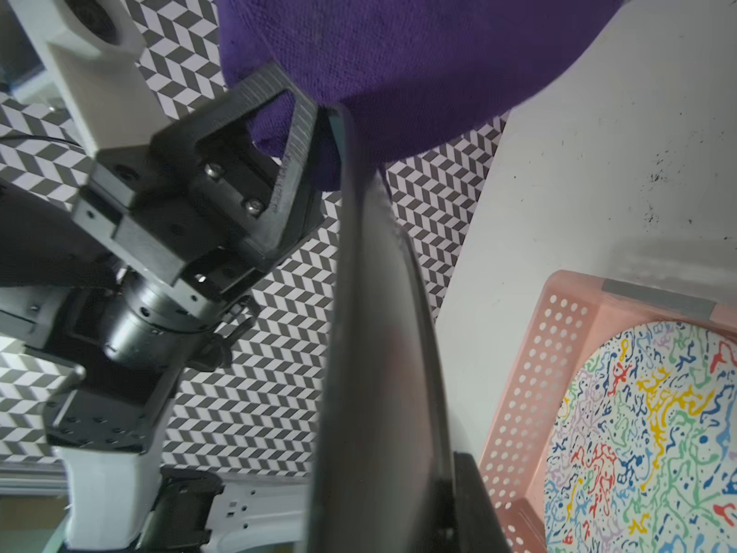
Seen from the camera, the plate at (680, 433) lies at a depth of 18.7 centimeters.
The spot at pixel (541, 240) and the plate at (680, 433) sit about 27.8 centimeters from each other.
The camera's distance to the spot at pixel (541, 240) is greater than its distance to the cloth at (398, 62) by 31.6 centimeters.
From where the picture was taken, the spot at pixel (170, 224) is about 13.6 centimeters away.
